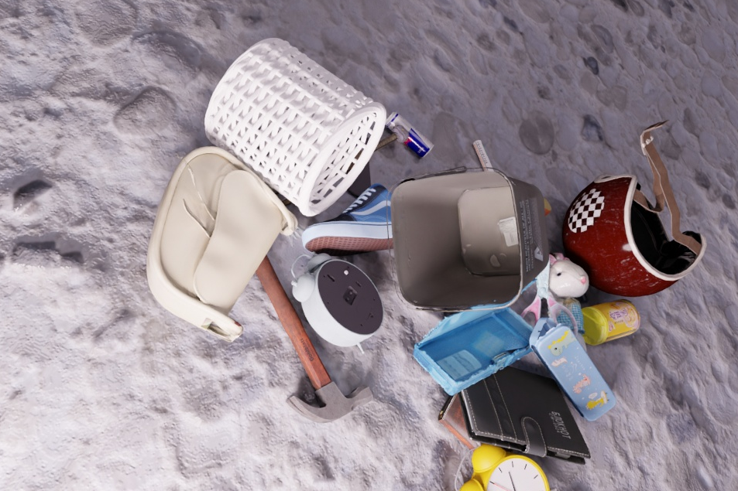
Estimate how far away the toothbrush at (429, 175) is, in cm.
126.4
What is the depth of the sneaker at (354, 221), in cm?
110.0
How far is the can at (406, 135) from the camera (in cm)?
126.3
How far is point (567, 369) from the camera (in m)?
1.102
